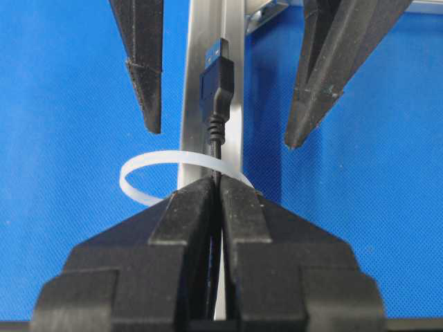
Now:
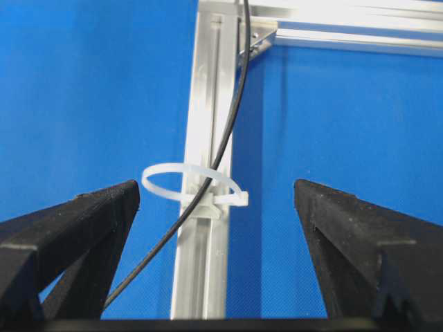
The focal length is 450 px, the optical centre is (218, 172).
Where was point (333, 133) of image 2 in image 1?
[367, 114]
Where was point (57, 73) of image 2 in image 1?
[20, 47]
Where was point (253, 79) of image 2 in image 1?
[265, 49]
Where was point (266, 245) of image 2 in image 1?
hidden
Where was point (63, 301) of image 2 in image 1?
on the gripper
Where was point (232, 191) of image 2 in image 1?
hidden
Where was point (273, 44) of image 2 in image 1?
[289, 5]
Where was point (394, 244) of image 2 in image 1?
on the gripper
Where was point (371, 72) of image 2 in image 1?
[411, 38]
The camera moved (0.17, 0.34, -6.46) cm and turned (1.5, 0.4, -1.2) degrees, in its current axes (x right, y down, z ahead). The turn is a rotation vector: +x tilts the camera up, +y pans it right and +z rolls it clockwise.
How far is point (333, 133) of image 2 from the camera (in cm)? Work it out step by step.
In image 1: (367, 114)
Lens distortion: small
Without the rotation = (367, 114) rotated by (-1.5, -0.4, 1.2) degrees = (364, 129)
Shift in x = 364 - 333 = 31 px
Pixels from centre = 364 - 218 = 146 px
Depth = (focal length * move right - pixels from centre * move ahead) / shift = (450 * 0.17 - 146 * (-6.46)) / 31 = (76.5 - (-943.16)) / 31 = 1019.66 / 31 = 32.9 cm
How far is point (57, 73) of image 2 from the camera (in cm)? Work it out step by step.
In image 1: (20, 47)
Lens distortion: small
Without the rotation = (20, 47) rotated by (-1.5, -0.4, 1.2) degrees = (20, 55)
Shift in x = 20 - 57 = -37 px
Pixels from centre = 20 - 218 = -198 px
Depth = (focal length * move right - pixels from centre * move ahead) / shift = (450 * 0.17 - (-198) * (-6.46)) / (-37) = (76.5 - 1279.08) / (-37) = -1202.58 / (-37) = 32.5 cm
